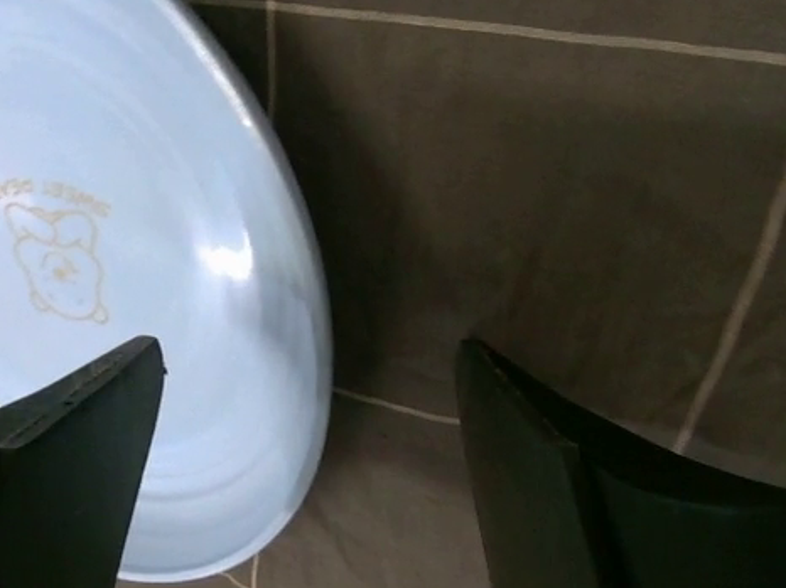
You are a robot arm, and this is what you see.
the plate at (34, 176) lateral side relative to the gripper	left
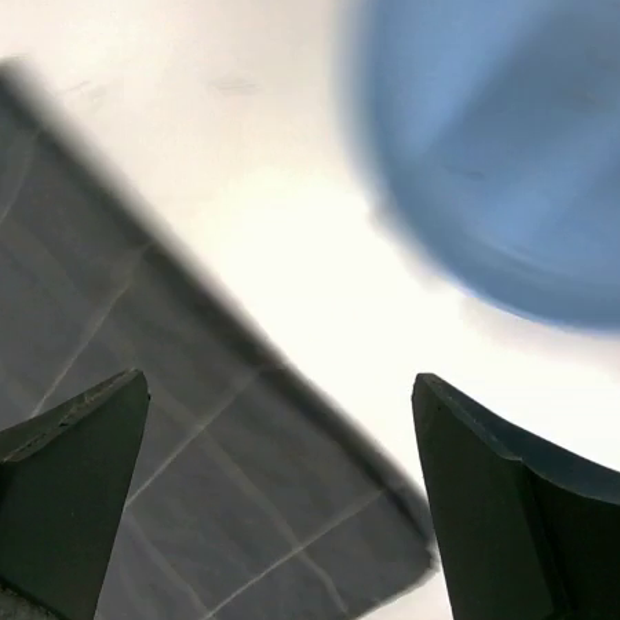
the blue plate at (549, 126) lateral side relative to the gripper	right
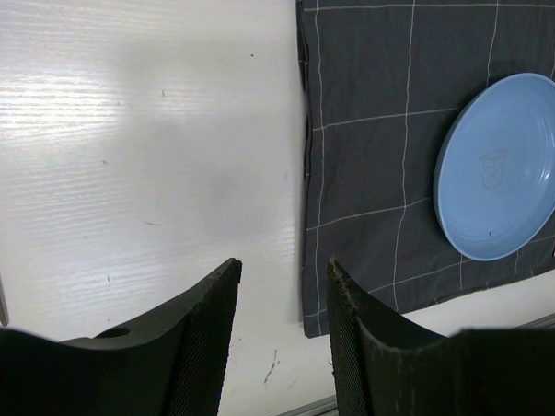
the blue plate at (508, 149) lateral side relative to the gripper	right
